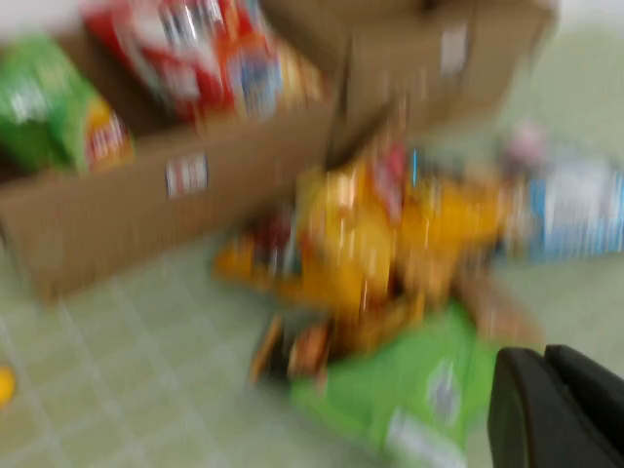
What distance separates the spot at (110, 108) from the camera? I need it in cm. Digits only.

64.0

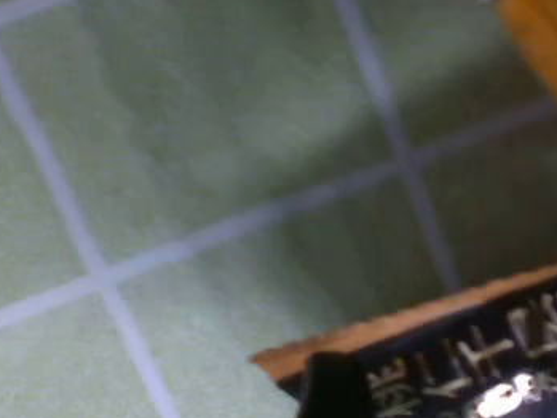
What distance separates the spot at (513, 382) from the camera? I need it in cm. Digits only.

10.4

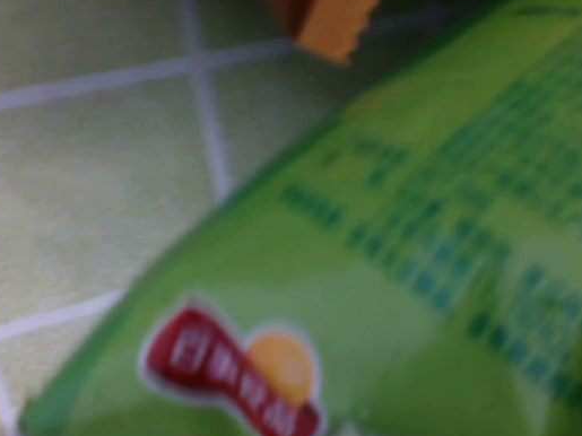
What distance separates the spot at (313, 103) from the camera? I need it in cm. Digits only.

12.5

